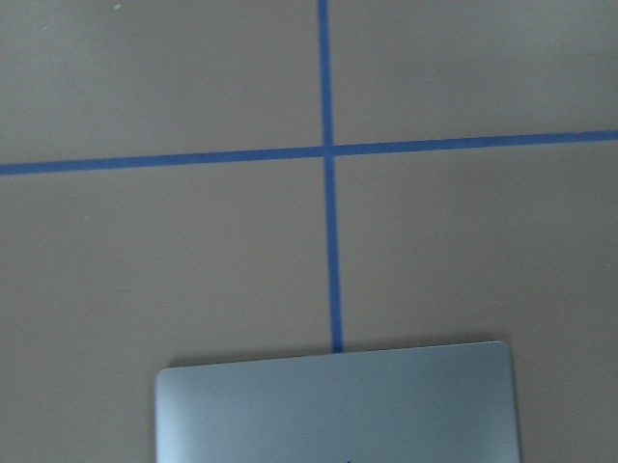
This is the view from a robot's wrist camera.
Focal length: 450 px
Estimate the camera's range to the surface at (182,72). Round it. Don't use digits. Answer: Forty-two centimetres.
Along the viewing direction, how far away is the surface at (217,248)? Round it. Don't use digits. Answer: Forty-one centimetres.
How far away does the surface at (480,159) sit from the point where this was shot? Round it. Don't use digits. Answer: Forty-two centimetres.
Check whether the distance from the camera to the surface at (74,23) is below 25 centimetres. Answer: No.
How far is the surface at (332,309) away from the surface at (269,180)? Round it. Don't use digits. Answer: Thirteen centimetres.
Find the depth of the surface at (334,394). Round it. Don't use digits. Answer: Thirty-nine centimetres.
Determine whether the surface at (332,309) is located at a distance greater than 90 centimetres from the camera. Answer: No.
